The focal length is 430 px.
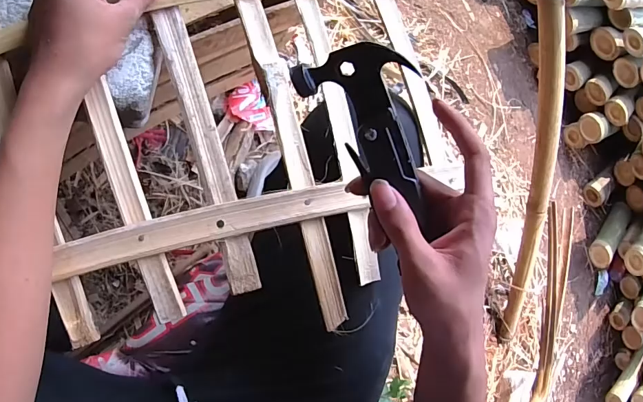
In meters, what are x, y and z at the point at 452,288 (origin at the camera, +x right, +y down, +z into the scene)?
(0.083, 0.050, 0.252)

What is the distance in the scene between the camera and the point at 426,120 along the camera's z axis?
980 millimetres

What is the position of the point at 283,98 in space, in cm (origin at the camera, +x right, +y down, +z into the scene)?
(-2.7, -8.4, 34.0)

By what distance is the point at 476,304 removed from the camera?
10.41 inches

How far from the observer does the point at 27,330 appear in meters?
0.214

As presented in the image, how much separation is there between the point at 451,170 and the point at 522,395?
617mm

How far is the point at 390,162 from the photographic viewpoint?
262mm

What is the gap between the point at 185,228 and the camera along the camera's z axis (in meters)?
0.303

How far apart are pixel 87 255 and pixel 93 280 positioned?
0.456 metres

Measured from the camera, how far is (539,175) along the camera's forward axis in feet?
2.461

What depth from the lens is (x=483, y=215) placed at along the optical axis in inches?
10.12

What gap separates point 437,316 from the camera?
26.1 centimetres

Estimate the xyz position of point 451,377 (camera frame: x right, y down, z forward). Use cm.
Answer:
(10.0, 11.9, 27.8)

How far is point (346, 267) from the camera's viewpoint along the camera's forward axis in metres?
0.356
